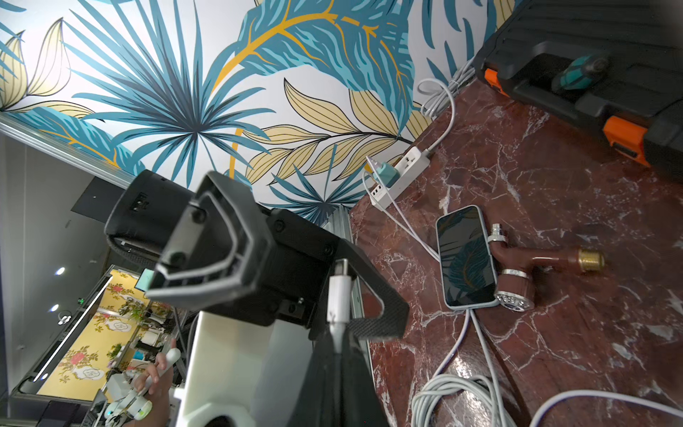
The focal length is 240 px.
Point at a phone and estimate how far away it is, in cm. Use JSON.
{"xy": [468, 270], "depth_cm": 34.8}
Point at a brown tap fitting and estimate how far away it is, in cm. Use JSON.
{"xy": [518, 260], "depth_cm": 29.3}
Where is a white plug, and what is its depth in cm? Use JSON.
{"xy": [413, 163], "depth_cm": 53.4}
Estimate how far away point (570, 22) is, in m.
0.31
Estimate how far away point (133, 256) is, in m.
0.18
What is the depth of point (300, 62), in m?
0.55
